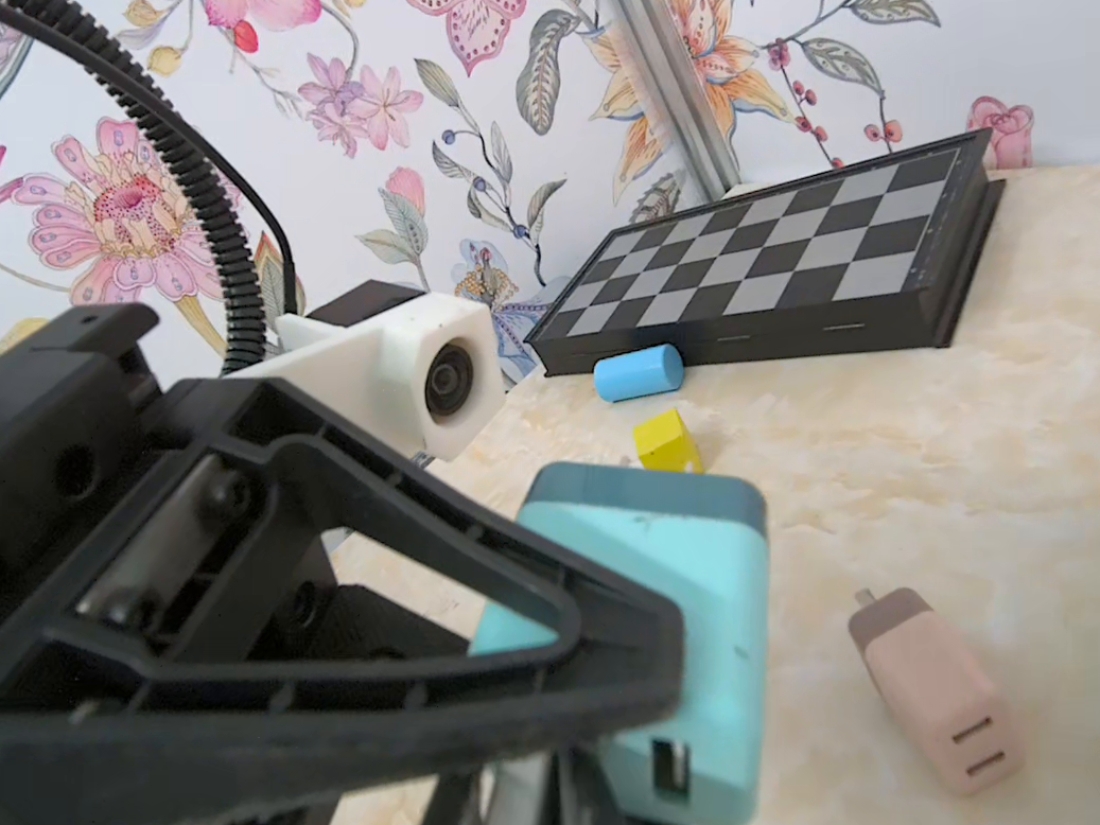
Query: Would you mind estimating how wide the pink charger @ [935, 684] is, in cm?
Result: about 3.0 cm
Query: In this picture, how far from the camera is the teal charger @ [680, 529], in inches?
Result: about 4.4 in
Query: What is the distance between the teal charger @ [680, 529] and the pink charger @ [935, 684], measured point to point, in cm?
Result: about 16.5 cm
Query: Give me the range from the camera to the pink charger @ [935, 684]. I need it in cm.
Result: about 22.1 cm
